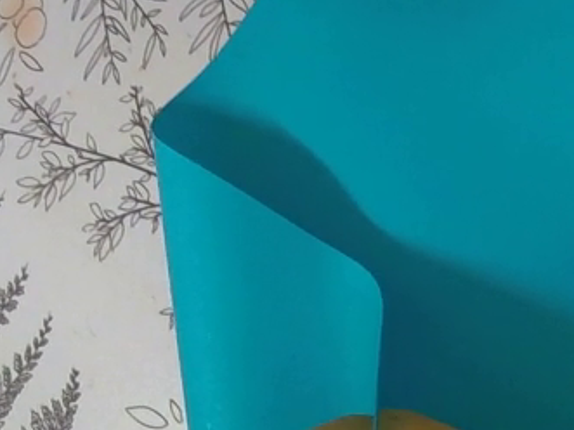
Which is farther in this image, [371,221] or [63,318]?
[63,318]

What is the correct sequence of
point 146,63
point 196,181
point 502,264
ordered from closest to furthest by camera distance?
point 502,264
point 196,181
point 146,63

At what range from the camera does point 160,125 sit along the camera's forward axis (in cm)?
13.4

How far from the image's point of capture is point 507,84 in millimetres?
106

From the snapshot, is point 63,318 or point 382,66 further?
point 63,318

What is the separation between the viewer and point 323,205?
117 millimetres

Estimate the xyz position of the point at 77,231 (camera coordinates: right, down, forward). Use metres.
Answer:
(-0.042, 0.003, 0.145)

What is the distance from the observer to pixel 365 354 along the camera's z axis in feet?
0.347

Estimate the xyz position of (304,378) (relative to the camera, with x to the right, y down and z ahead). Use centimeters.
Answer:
(0.3, 2.6, 11.0)

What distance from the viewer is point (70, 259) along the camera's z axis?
0.474ft

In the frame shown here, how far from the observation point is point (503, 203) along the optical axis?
0.338 ft

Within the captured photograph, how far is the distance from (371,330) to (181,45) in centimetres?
7.2

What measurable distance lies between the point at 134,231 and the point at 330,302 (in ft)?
0.156

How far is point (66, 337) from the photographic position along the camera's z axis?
141mm

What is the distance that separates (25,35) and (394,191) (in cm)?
10.0

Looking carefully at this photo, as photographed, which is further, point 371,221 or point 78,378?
point 78,378

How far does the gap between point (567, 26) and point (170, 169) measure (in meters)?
0.074

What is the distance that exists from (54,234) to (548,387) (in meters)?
0.102

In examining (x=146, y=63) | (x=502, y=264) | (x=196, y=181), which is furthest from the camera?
(x=146, y=63)

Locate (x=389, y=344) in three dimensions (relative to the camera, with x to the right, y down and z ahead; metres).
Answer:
(0.016, 0.020, 0.107)

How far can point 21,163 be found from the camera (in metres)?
0.155

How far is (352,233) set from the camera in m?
0.114

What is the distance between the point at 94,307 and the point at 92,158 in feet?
0.101
